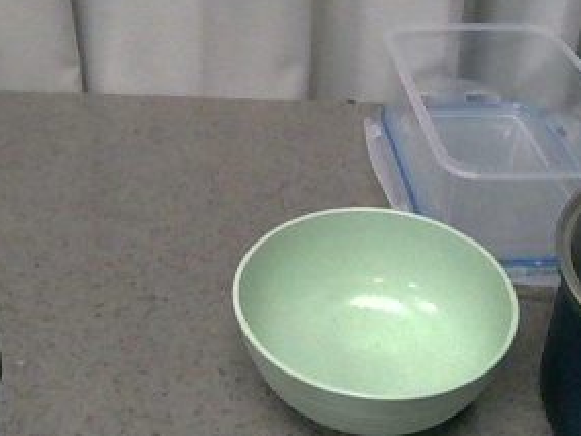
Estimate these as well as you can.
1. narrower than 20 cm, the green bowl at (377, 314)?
Yes
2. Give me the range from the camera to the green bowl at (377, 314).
0.450 m
